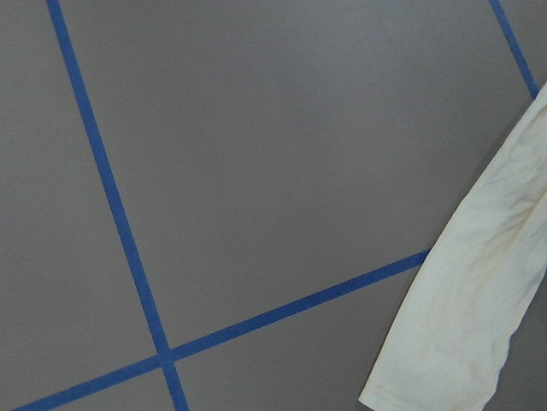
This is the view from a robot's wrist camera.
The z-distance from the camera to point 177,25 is 13.8 in.
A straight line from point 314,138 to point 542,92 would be 9.0 in long.
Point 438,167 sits 14.1 in from the camera.
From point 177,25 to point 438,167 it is 10.4 in.
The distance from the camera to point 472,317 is 13.2 in.
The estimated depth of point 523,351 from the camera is 13.5 in.
